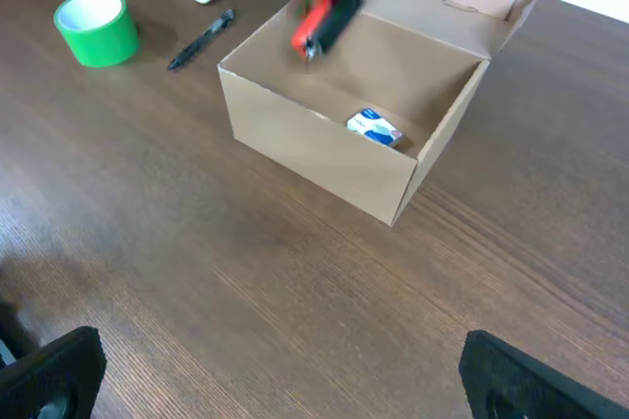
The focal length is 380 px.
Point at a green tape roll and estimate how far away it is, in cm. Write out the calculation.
Pixel: (96, 33)
Edges: (61, 33), (136, 33)
Apparent size = 136 - 61 = 75 px
True size: about 8.8 cm
Depth = focal length * true size / apparent size = 380 * 8.8 / 75 = 44.6 cm
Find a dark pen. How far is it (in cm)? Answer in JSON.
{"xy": [220, 23], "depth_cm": 51.5}
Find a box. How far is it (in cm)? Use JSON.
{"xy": [404, 65], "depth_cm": 37.2}
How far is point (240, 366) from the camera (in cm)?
29.9
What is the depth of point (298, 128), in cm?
32.1
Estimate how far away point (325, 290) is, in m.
0.327
